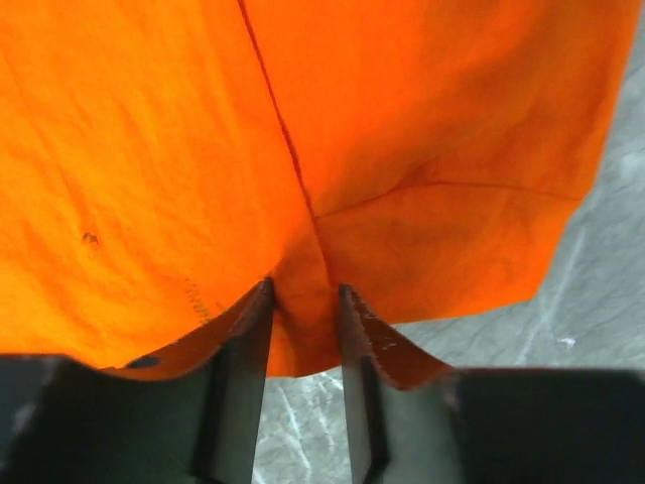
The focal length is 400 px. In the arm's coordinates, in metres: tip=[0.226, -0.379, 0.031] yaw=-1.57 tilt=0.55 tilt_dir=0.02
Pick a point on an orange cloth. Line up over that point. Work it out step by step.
Orange cloth: at (399, 150)
Spot straight below the gripper: (305, 288)
Gap right in the image: about 0.032 m
Gap up in the image: about 0.052 m
Image right, in the arm's axes = (cos(yaw), sin(yaw)) = (cos(-1.57), sin(-1.57)) = (0.001, -1.000)
Image up, in the arm's axes = (-sin(yaw), cos(yaw)) = (1.000, 0.001)
Move = gap right * image right + gap up * image up = 0.032 * (0.001, -1.000) + 0.052 * (1.000, 0.001) = (0.052, -0.032) m
Target = tip + move = (0.226, -0.379) + (0.052, -0.032) = (0.278, -0.411) m
Length of the move = sqrt(0.052^2 + (-0.032)^2) = 0.061 m
Lined up before moving (within 0.02 m)? 0.061 >= 0.02, so no
